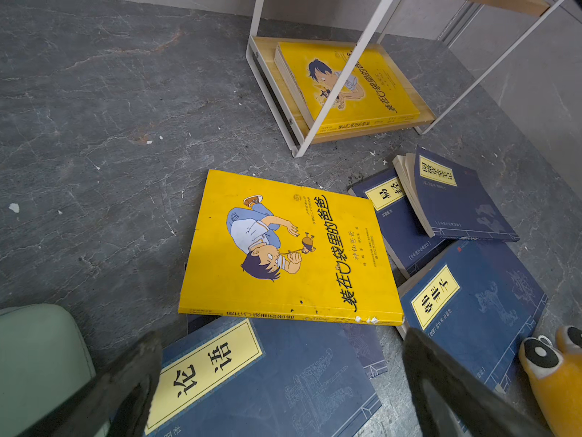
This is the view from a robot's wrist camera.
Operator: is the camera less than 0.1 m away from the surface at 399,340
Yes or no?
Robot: no
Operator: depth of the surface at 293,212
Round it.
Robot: 0.28 m
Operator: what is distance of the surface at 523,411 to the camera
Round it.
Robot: 0.29 m
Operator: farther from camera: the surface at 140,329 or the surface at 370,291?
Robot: the surface at 370,291
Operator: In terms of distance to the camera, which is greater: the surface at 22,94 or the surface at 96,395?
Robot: the surface at 22,94
